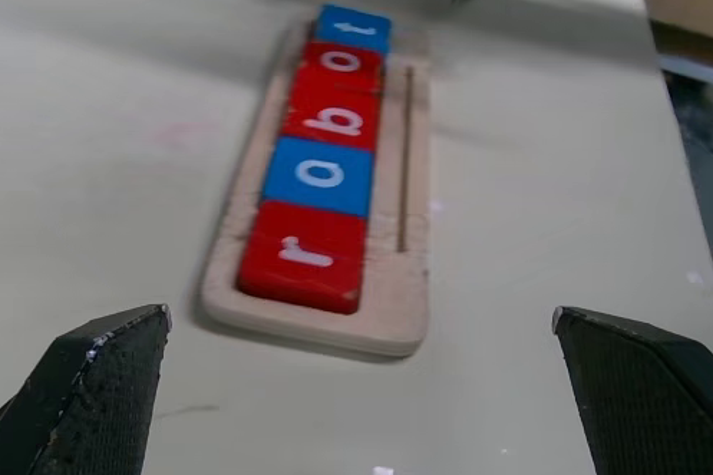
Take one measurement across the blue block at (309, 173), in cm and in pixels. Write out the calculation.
Real size: about 3.2 cm
Endpoints: (270, 166), (370, 185)
Apparent size = sqrt((370 - 270)^2 + (185 - 166)^2) = 102 px
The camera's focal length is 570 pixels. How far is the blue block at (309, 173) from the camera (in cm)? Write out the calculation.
Depth = focal length * real size / apparent size = 570 * 3.2 / 102 = 17.9 cm
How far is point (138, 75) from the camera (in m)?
0.217
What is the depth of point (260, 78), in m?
0.227
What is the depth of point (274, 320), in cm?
15.1
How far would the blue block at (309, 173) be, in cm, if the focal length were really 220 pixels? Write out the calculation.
Depth = focal length * real size / apparent size = 220 * 3.2 / 102 = 6.9 cm
